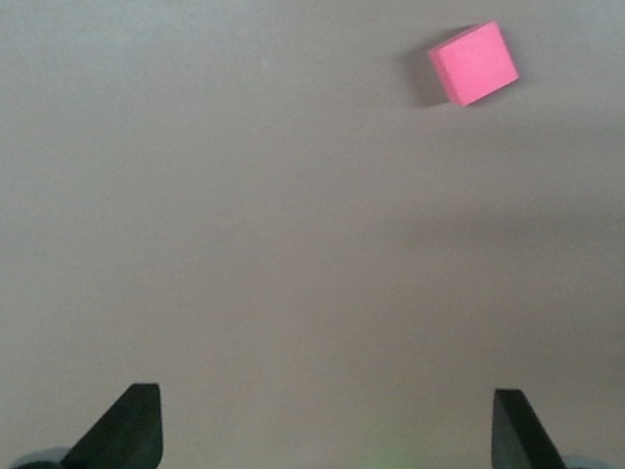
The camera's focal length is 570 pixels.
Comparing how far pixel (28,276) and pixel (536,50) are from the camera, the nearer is pixel (536,50).
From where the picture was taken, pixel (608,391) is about 678 mm away.
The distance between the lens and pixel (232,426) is 712 mm.
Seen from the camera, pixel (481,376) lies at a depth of 679 mm.
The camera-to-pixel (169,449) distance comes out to 726 mm.
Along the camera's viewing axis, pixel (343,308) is 659 mm out.
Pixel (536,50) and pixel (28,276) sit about 610 mm from each other.
